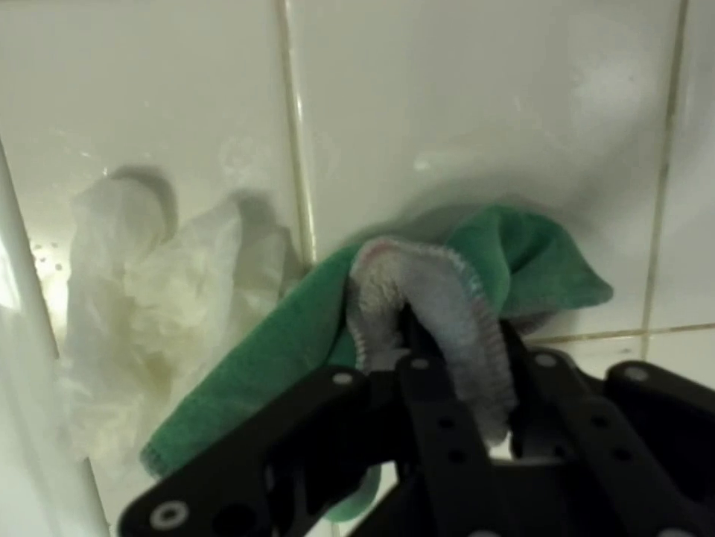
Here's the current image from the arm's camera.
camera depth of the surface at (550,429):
10.4 cm
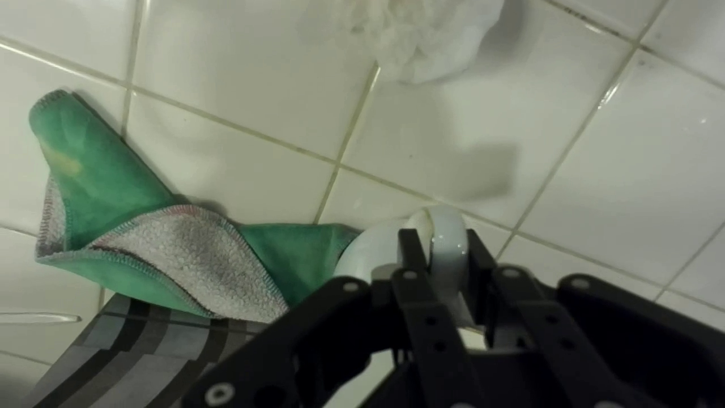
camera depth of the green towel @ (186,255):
22.4 cm
